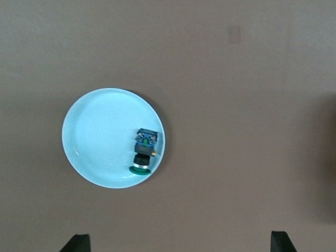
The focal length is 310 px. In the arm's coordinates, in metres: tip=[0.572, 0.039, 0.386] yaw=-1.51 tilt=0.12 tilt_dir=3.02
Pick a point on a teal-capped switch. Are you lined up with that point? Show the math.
Teal-capped switch: pixel (144, 150)
Going straight down, the gripper lands at: (200, 113)
Error right in the image: about -0.100 m
Error up in the image: about -0.058 m
Image right, in the arm's axes = (cos(yaw), sin(yaw)) = (cos(-1.51), sin(-1.51)) = (0.061, -0.998)
Image up, in the arm's axes = (-sin(yaw), cos(yaw)) = (0.998, 0.061)
Move = error right * image right + error up * image up = -0.100 * (0.061, -0.998) + (-0.058) * (0.998, 0.061) = (-0.064, 0.096) m
Goal = tip + move = (0.572, 0.039) + (-0.064, 0.096) = (0.508, 0.135) m
Distance to move = sqrt((-0.064)^2 + 0.096^2) = 0.115 m
Lined up (within 0.02 m)? 0.115 >= 0.02, so no
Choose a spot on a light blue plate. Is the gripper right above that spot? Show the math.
Light blue plate: pixel (97, 135)
Going straight down, the gripper lands at: (200, 113)
Error right in the image: about -0.190 m
Error up in the image: about -0.038 m
Image right, in the arm's axes = (cos(yaw), sin(yaw)) = (cos(-1.51), sin(-1.51)) = (0.061, -0.998)
Image up, in the arm's axes = (-sin(yaw), cos(yaw)) = (0.998, 0.061)
Move = error right * image right + error up * image up = -0.190 * (0.061, -0.998) + (-0.038) * (0.998, 0.061) = (-0.050, 0.187) m
Goal = tip + move = (0.572, 0.039) + (-0.050, 0.187) = (0.522, 0.226) m
Distance to move = sqrt((-0.050)^2 + 0.187^2) = 0.194 m
Lined up (within 0.02 m)? 0.194 >= 0.02, so no
